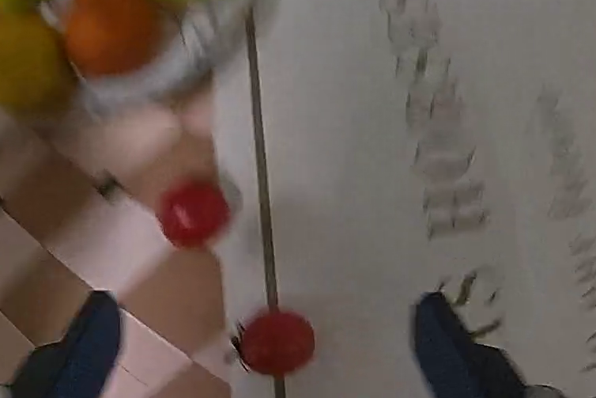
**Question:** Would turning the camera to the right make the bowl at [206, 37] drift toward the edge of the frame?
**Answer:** yes

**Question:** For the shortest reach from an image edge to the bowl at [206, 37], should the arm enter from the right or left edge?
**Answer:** left

